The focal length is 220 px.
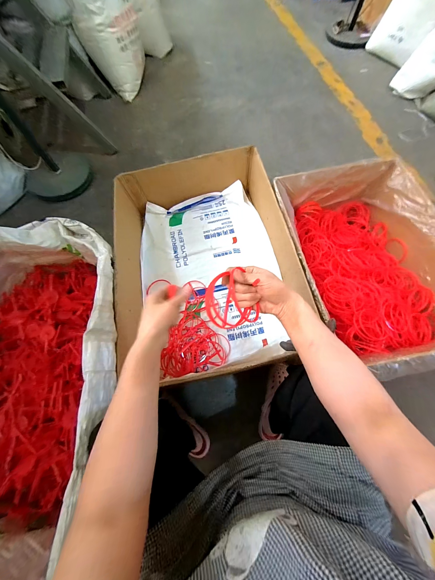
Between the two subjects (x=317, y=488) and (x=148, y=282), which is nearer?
(x=317, y=488)

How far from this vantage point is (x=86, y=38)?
110.4 cm

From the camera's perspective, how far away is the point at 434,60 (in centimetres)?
115.9

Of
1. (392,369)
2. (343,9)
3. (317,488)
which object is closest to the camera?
(317,488)

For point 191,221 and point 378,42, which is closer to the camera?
point 191,221

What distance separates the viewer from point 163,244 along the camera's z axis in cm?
79.8

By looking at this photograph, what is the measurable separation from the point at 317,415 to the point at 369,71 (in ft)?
6.574

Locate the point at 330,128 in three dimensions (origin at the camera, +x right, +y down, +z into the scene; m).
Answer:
(0.636, -0.909, 1.224)

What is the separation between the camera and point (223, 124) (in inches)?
45.65

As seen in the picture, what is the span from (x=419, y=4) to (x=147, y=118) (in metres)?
1.612

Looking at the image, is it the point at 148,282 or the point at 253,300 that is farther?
the point at 148,282

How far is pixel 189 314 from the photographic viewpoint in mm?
684

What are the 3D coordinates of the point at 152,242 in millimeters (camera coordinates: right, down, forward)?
(-240, -175, 798)

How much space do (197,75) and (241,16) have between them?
1.881 feet

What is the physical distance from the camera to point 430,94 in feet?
3.991

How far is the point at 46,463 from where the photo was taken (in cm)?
50.6

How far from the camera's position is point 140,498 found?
10.85 inches

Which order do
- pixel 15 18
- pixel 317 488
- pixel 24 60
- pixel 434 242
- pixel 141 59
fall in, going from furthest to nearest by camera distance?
pixel 141 59
pixel 15 18
pixel 24 60
pixel 434 242
pixel 317 488

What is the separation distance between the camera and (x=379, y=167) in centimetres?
71.5

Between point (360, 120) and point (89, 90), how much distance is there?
154.3cm

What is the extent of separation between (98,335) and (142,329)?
0.627 ft

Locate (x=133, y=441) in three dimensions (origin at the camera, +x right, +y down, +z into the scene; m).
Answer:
(-0.113, 0.204, 0.293)

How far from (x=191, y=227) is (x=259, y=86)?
1186 millimetres
